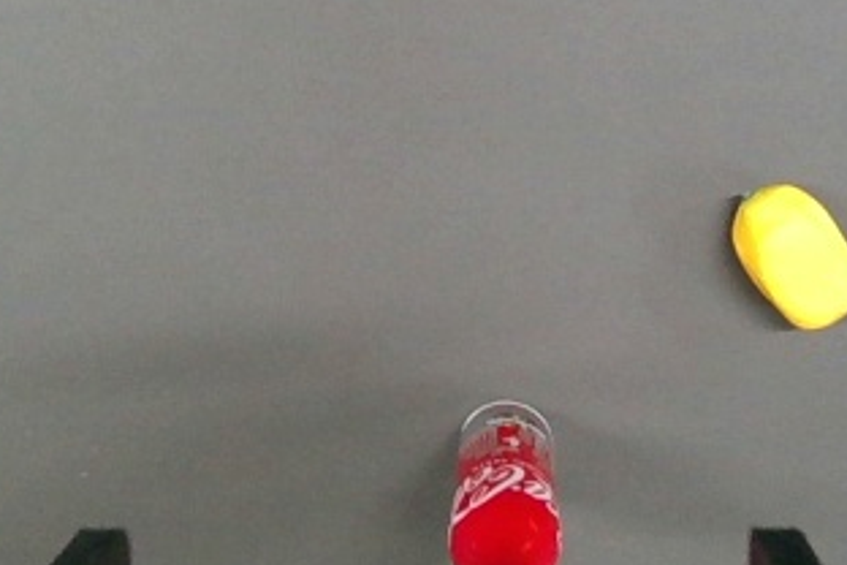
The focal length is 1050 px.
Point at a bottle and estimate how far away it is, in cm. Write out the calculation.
Position in the image: (509, 512)
Edge pixels: (449, 536), (560, 536)
Size in pixels = 560 − 449 = 111 px
Real size ≈ 5.1 cm
Depth = focal length × real size / size in pixels = 1050 × 5.1 / 111 = 48.2 cm
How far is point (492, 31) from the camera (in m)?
0.550
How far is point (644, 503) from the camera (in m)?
0.597
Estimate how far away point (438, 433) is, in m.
0.588
